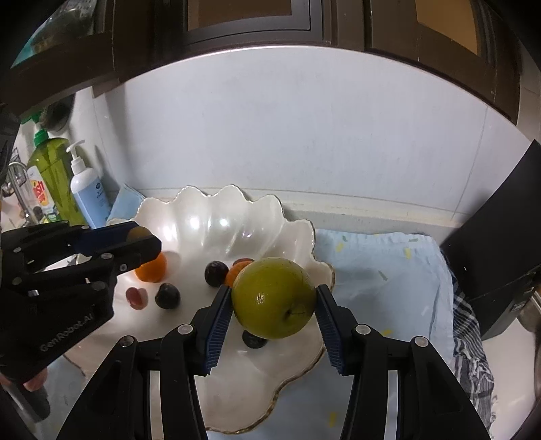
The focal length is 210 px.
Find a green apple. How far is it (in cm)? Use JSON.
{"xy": [273, 303], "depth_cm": 9.5}
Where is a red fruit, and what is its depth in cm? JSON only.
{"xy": [137, 299], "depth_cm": 19.4}
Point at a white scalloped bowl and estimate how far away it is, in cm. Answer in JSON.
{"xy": [188, 233], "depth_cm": 26.9}
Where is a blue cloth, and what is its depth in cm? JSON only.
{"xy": [382, 271], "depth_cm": 22.4}
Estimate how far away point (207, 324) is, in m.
0.082
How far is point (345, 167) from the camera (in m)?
0.239
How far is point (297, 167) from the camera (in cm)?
25.0
